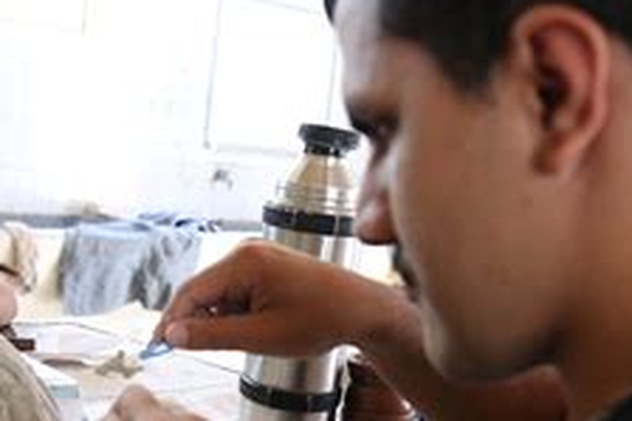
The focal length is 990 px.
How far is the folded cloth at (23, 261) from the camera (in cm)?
292.8
